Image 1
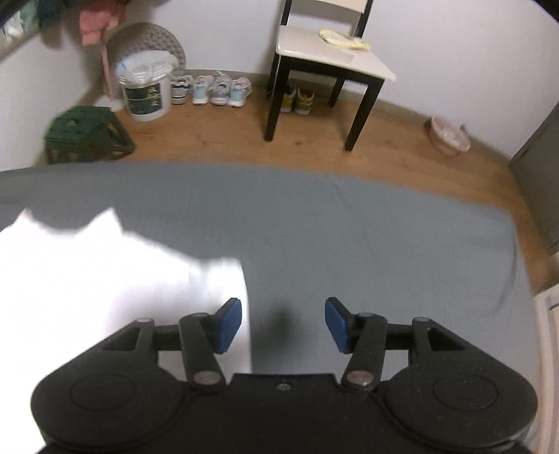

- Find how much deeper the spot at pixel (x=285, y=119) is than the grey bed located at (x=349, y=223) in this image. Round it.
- 82 cm
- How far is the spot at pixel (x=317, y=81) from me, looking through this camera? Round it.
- 121 cm
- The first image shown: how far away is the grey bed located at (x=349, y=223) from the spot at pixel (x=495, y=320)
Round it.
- 27 cm
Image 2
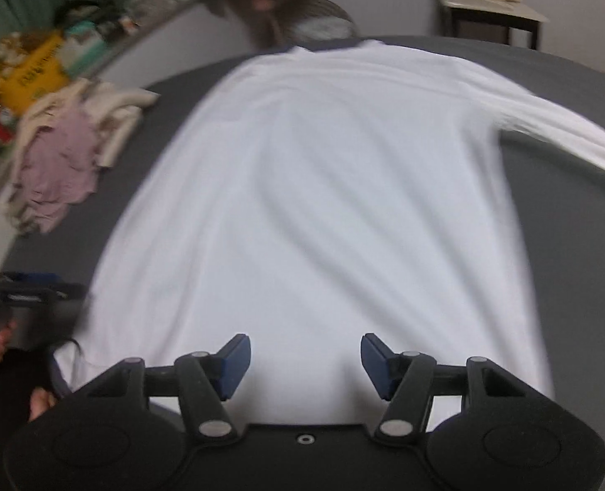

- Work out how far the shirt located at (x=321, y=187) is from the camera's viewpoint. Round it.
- 25 cm
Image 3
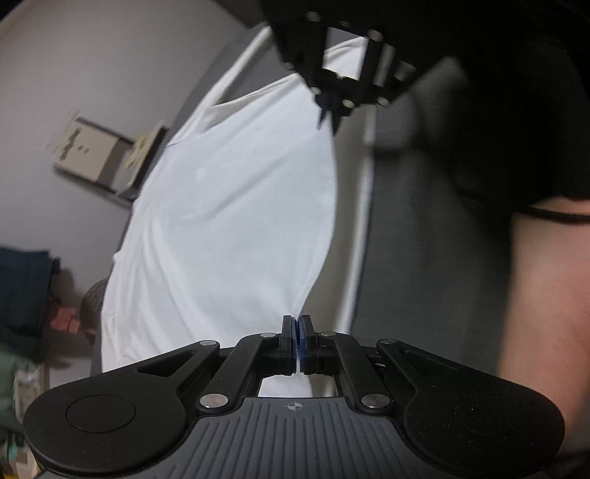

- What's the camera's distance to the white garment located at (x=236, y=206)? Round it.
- 28 cm
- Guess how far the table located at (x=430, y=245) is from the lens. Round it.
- 14 cm
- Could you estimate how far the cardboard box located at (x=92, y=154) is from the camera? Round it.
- 128 cm
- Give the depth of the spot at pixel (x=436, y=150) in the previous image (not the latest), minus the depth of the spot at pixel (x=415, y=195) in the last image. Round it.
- 8 cm
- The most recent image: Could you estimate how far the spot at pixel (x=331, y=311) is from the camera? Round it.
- 17 cm
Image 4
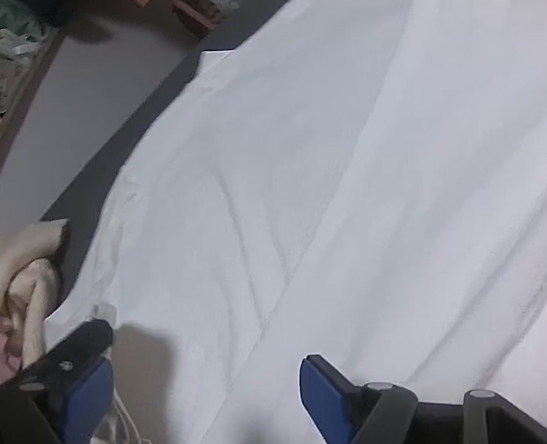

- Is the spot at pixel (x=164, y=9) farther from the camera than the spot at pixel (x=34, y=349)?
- yes
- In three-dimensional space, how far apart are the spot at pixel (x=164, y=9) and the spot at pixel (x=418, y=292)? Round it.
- 184 cm
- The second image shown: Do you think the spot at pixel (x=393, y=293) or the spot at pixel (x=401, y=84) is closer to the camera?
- the spot at pixel (x=393, y=293)
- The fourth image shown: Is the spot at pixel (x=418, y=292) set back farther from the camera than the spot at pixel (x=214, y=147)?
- no
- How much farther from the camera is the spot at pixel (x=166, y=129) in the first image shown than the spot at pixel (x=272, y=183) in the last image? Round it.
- 68 cm
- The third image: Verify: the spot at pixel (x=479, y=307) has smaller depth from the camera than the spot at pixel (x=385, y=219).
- yes
